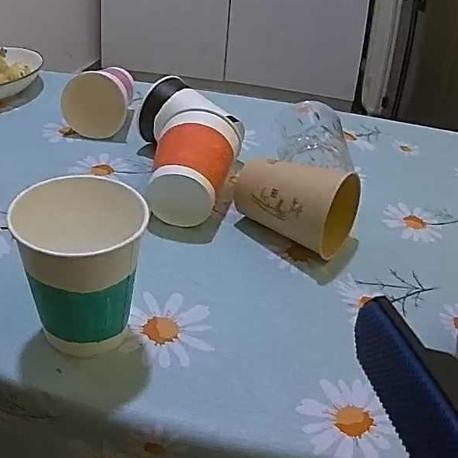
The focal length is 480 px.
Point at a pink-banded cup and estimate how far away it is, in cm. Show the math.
Location: (98, 99)
Edges: (96, 70), (99, 139)
Span in pixels = √((99 - 96)² + (139 - 70)²) = 69 px
Real span ≈ 7.6 cm
Distance = focal length × real span / span in pixels = 480 × 7.6 / 69 = 52.9 cm
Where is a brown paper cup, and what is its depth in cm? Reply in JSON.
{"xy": [298, 204], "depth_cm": 33.9}
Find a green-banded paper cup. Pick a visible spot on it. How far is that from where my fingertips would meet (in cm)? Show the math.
Where the fingertips would meet: at (164, 305), depth ≈ 12.9 cm
Green-banded paper cup: at (78, 262), depth ≈ 22.2 cm
Ahead = object depth - fingertip depth = 22.2 - 12.9 = 9.3 cm
Right of the fingertips ≈ -4.0 cm
Down from the fingertips ≈ 0.6 cm
Straight-line distance = √(ahead² + right² + down²) = √(9.3² + (-4.0)² + 0.6²) = 10.1 cm
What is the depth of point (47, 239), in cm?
26.5
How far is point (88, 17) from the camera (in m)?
1.755
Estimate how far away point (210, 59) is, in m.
1.767
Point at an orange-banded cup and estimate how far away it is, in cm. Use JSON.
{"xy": [190, 166], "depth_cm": 36.9}
